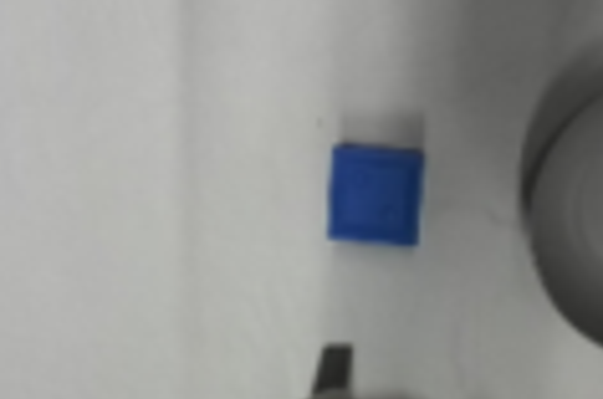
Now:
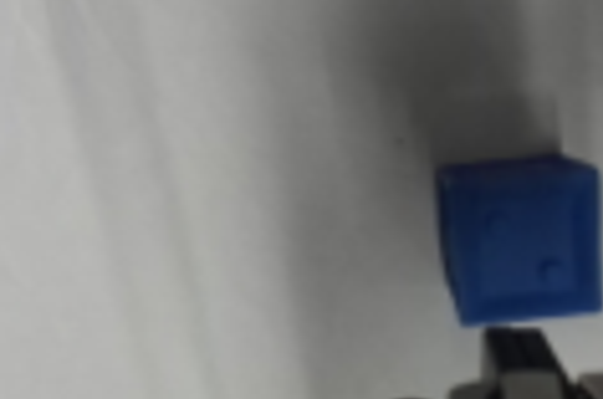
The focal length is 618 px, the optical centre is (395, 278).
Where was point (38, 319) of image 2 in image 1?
[61, 195]
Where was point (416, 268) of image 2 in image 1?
[317, 208]
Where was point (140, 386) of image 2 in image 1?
[119, 254]
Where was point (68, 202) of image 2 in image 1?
[98, 120]
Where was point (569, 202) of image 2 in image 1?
[404, 172]
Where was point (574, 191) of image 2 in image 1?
[409, 166]
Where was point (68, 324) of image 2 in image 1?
[80, 202]
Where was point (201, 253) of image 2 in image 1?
[178, 171]
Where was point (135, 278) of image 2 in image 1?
[131, 179]
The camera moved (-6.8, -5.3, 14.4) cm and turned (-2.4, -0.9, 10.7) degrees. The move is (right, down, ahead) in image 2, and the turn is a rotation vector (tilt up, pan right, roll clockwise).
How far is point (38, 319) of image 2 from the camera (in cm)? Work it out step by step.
Same point in image 1: (61, 195)
Lens distortion: small
With the camera's turn undone = (61, 195) rotated by (2.4, 0.9, -10.7) degrees = (60, 232)
Shift in y = 232 - 319 = -87 px
Pixels from centre = 232 - 278 = -46 px
Depth = (focal length * move down - pixels from centre * move ahead) / shift = (618 * (-5.3) - (-46) * 14.4) / (-87) = (-3275.4 - (-662.4)) / (-87) = -2613 / (-87) = 30.0 cm
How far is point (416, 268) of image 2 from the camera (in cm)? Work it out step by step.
Same point in image 1: (317, 208)
Lens distortion: small
With the camera's turn undone = (317, 208) rotated by (2.4, 0.9, -10.7) degrees = (312, 197)
Shift in x = 312 - 416 = -104 px
Pixels from centre = 312 - 395 = -83 px
Depth = (focal length * move right - pixels from centre * move ahead) / shift = (618 * (-6.8) - (-83) * 14.4) / (-104) = (-4202.4 - (-1195.2)) / (-104) = -3007.2 / (-104) = 28.9 cm
